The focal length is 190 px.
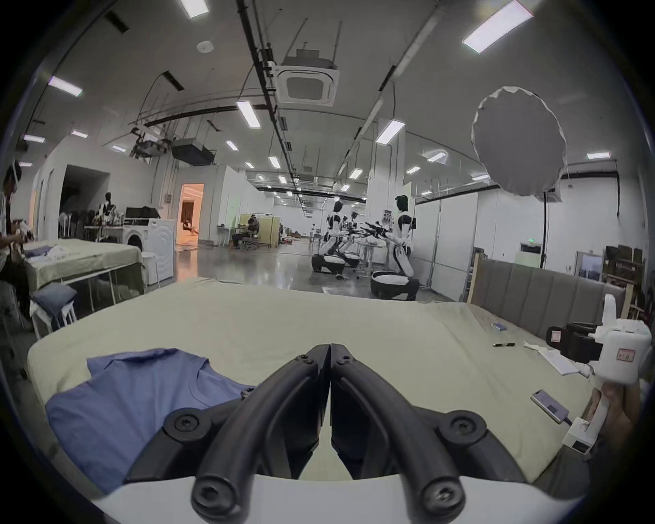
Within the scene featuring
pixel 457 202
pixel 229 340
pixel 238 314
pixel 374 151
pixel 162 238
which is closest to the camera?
pixel 229 340

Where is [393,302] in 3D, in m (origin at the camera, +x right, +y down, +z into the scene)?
(0.399, 0.239, 1.114)

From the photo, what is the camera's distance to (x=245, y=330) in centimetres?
58.3

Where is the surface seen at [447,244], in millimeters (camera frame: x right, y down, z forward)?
(2101, -330, 2988)

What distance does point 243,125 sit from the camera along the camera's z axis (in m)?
6.224

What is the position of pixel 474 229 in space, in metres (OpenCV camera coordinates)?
(2.170, -0.502, 2.325)

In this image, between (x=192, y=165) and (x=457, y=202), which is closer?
(x=457, y=202)

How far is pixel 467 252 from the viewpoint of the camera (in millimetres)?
2446

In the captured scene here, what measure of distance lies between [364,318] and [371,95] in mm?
6316

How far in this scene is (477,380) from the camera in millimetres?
379

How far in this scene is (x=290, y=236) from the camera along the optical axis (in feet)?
26.718

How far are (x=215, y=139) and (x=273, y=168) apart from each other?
3201mm

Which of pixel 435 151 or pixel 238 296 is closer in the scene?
pixel 238 296

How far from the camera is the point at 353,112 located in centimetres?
533.3

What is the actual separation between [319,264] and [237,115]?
21.921 feet

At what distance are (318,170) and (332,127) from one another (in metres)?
2.443

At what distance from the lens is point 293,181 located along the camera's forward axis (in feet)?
26.817

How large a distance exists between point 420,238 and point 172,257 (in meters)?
4.623

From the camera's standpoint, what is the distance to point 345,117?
18.496 feet

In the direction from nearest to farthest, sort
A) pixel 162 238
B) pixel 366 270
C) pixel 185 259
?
1. pixel 162 238
2. pixel 185 259
3. pixel 366 270

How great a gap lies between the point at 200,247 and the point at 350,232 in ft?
17.352

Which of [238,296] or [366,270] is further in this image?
[366,270]

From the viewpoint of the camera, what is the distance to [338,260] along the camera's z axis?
13.335 feet
